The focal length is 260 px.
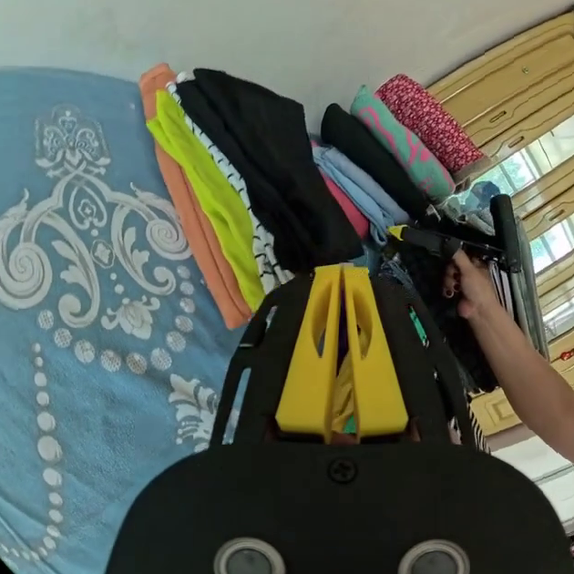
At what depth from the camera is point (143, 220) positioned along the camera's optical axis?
275 millimetres

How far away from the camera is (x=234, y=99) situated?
27.8 cm

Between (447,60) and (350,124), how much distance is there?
0.76 meters

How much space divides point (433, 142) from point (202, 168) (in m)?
0.59

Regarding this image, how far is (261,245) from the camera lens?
25.9 centimetres

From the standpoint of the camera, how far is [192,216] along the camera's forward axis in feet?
0.91

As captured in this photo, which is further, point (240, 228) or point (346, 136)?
point (346, 136)

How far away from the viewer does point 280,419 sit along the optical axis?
0.216 ft

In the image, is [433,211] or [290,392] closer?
[290,392]

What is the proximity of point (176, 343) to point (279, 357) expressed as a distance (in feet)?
0.64

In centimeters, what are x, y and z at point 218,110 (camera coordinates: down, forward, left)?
(-20.8, 26.6, 9.3)

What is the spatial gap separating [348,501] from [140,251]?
0.943 feet

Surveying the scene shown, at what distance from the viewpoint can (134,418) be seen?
181 millimetres

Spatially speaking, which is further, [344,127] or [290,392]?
[344,127]

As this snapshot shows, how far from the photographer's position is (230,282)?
274 mm

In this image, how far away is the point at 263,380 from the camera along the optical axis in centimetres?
7.6

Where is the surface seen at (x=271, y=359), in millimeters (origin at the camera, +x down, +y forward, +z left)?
(23, 82, 5)

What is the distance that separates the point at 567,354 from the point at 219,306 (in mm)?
1551

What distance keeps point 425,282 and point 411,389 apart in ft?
1.72

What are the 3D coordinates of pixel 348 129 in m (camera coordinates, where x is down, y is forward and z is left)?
(-0.437, 0.618, -0.154)

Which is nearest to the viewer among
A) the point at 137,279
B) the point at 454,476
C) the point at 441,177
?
the point at 454,476

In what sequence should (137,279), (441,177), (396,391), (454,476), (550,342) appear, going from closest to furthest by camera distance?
1. (454,476)
2. (396,391)
3. (137,279)
4. (441,177)
5. (550,342)

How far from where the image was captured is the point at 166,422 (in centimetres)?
19.8
